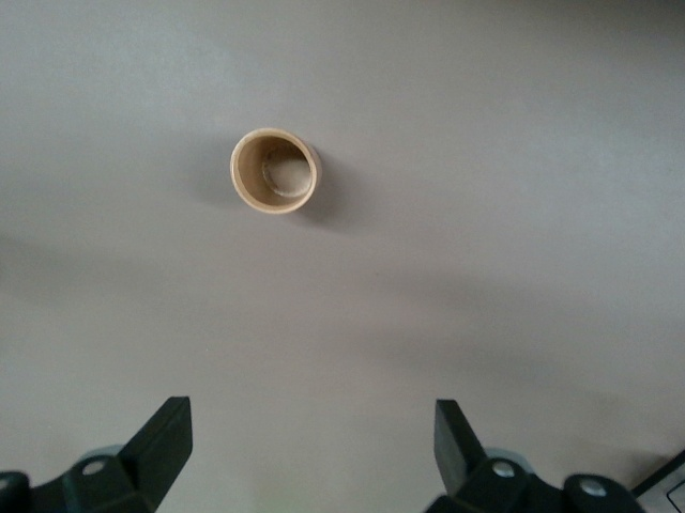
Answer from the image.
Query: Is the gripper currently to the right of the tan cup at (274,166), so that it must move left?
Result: yes
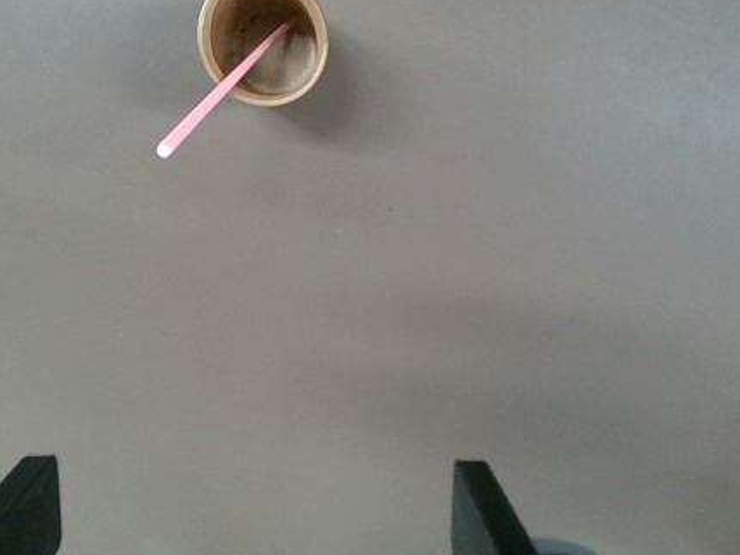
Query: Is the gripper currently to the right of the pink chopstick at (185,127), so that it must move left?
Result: yes
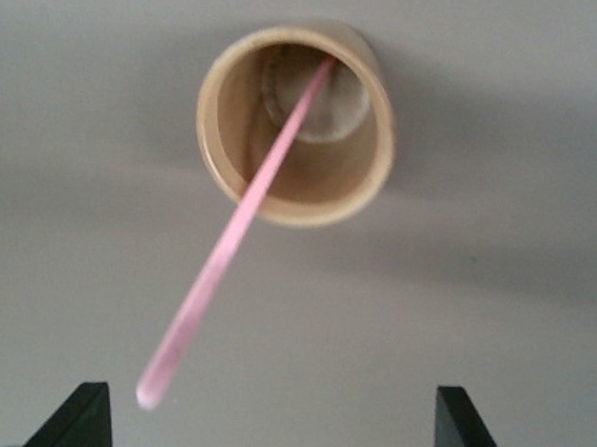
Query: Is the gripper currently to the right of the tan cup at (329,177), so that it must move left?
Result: no
